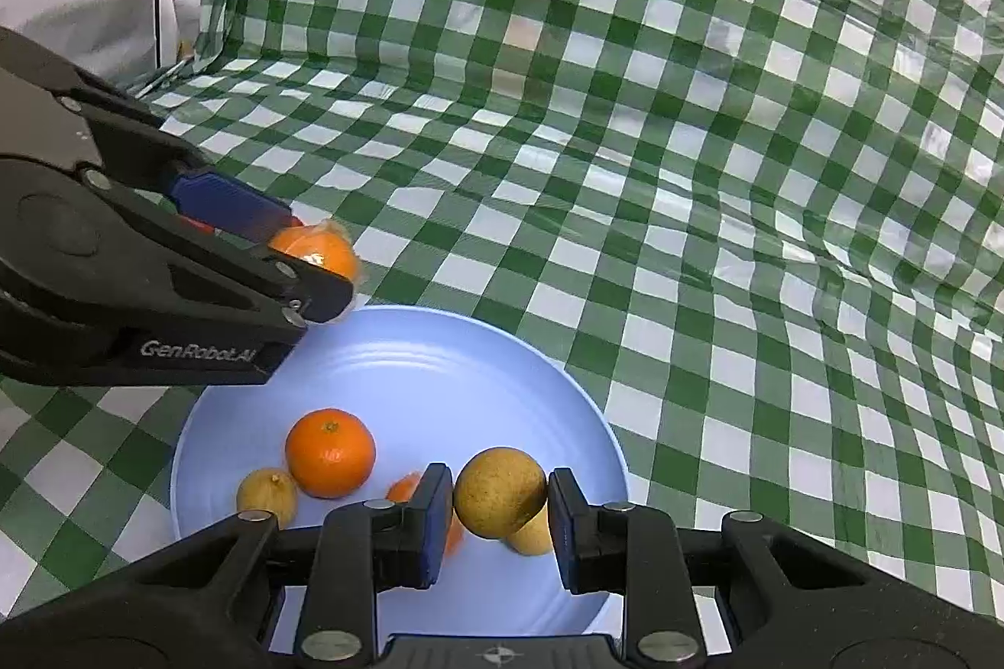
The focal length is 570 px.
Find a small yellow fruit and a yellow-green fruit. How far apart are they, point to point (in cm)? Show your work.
Small yellow fruit: pixel (267, 496), depth ≈ 21.1 cm
Yellow-green fruit: pixel (500, 492), depth ≈ 13.6 cm
Gap across the image ≈ 9.7 cm
Depth gap = 21.1 − 13.6 = 7.5 cm
Distance = √(gap across the image² + depth gap²) = √(9.7² + 7.5²) = 12.3 cm
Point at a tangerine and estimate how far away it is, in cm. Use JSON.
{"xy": [331, 451], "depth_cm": 22.3}
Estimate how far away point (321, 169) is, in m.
0.418
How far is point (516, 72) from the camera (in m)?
0.518
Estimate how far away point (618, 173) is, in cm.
48.8
